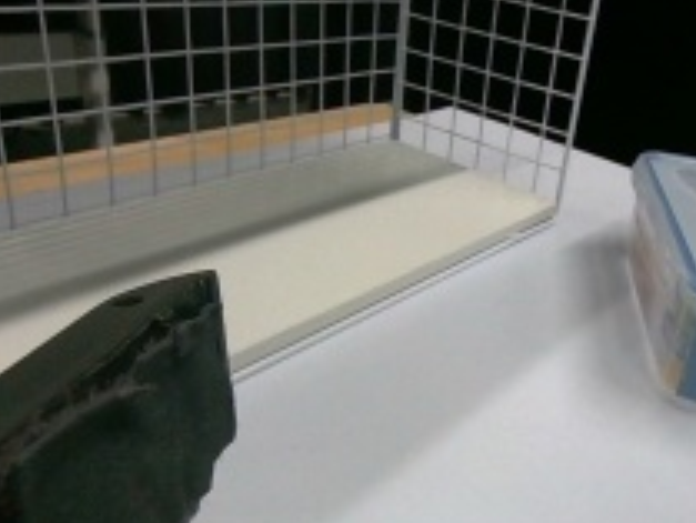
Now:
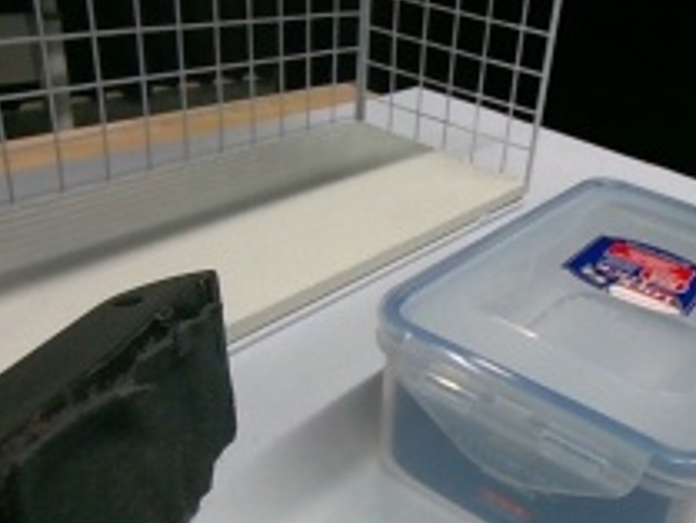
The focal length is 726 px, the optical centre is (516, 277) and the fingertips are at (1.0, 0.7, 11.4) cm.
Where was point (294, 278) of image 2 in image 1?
[322, 297]
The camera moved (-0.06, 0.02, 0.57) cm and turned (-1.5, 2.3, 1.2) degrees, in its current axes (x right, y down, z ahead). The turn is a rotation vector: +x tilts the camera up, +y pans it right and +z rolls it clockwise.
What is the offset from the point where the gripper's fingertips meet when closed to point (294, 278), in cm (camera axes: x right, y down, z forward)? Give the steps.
Same point in image 1: (322, 297)
Lens distortion: small
Corrected for the turn = (322, 297) rotated by (1.5, -2.3, -1.2) degrees = (291, 283)
Parallax in y = 283 − 278 = 5 px, too small to triangulate
Depth by eye ≈ 35.2 cm
Right of the camera = (x − centre x) × depth / focal length = (294 − 516) × 35.2 / 726 = -10.8 cm
Down from the camera = (y − centre y) × depth / focal length = (278 − 277) × 35.2 / 726 = 0.0 cm
From the fingertips = (right, down, depth) − fingertips = (-10.8, 0.0, 35.2) − (1.0, 0.7, 11.4) = (-11.8, -0.7, 23.8) cm
Is that point where the fingertips would close? no
